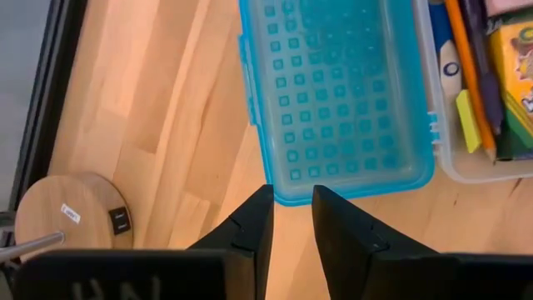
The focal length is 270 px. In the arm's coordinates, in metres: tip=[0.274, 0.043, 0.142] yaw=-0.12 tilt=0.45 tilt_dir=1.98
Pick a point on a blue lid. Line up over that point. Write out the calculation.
Blue lid: at (336, 92)
Spot straight below the gripper: (318, 179)
Offset right in the image ≈ 0.017 m
Offset up in the image ≈ 0.080 m
Image right, in the arm's axes = (cos(yaw), sin(yaw)) = (cos(-0.12), sin(-0.12)) = (0.993, -0.120)
Image up, in the arm's axes = (-sin(yaw), cos(yaw)) = (0.120, 0.993)
Move = offset right × image right + offset up × image up = 0.017 × (0.993, -0.120) + 0.080 × (0.120, 0.993) = (0.026, 0.077) m
New position = tip + move = (0.274, 0.043) + (0.026, 0.077) = (0.300, 0.120) m
Distance to move = √(0.026² + 0.077²) = 0.081 m
Lined up to begin with (within 0.02 m)? 0.081 ≥ 0.02, so no
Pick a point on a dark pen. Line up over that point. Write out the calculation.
Dark pen: at (491, 102)
Spot straight below the gripper: (318, 179)
Offset right in the image ≈ 0.129 m
Offset up in the image ≈ 0.060 m
Image right, in the arm's axes = (cos(yaw), sin(yaw)) = (cos(-0.12), sin(-0.12)) = (0.993, -0.120)
Image up, in the arm's axes = (-sin(yaw), cos(yaw)) = (0.120, 0.993)
Move = offset right × image right + offset up × image up = 0.129 × (0.993, -0.120) + 0.060 × (0.120, 0.993) = (0.135, 0.044) m
New position = tip + move = (0.274, 0.043) + (0.135, 0.044) = (0.409, 0.087) m
Distance to move = √(0.135² + 0.044²) = 0.142 m
Lined up to begin with (within 0.02 m)? 0.142 ≥ 0.02, so no
